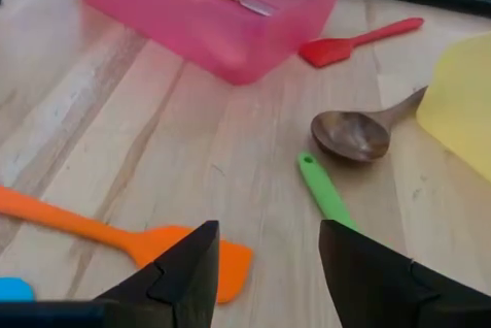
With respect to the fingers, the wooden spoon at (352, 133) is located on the right.
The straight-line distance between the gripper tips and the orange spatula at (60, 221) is 14 cm.
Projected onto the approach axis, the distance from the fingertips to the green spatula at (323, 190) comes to 11 cm.
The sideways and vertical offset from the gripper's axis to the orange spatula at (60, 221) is 11 cm left and 4 cm down.
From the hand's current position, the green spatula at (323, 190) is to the right.
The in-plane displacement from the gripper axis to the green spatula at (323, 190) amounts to 5 cm right and 3 cm down.
